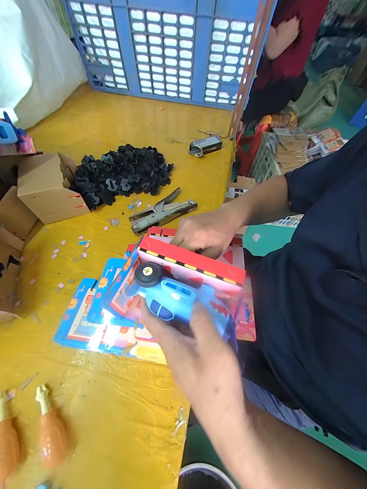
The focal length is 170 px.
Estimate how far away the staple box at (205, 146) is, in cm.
60.5
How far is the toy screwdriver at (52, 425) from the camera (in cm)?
23.1
